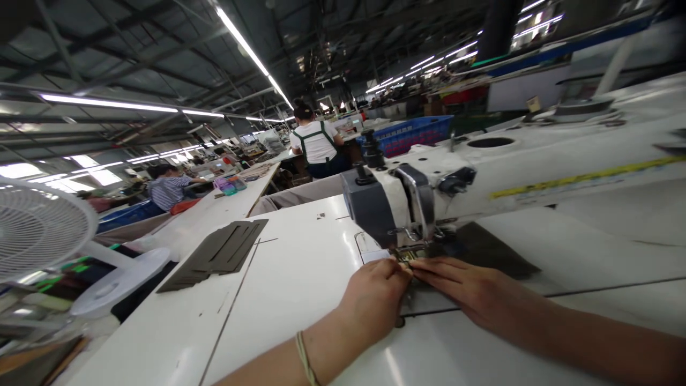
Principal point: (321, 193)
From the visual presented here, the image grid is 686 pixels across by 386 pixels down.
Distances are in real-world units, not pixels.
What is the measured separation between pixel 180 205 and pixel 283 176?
3.131 feet

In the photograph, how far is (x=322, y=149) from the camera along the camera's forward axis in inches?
54.39

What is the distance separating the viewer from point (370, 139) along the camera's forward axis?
60.41 inches

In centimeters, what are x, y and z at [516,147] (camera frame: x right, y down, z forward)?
(15.6, -4.9, 13.4)

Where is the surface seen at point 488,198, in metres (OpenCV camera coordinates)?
(0.144, 0.007, 0.144)

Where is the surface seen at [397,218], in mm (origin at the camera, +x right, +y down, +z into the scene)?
(73, 32, 161)

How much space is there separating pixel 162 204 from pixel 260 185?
1.352 meters

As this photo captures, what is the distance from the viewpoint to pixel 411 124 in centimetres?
161.7

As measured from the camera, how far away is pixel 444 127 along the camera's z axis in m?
1.333

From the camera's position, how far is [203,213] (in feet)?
3.441

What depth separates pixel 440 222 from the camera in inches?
6.76

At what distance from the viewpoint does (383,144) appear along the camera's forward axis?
1256 mm

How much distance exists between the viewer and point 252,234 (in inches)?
19.59

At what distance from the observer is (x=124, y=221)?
6.021 ft
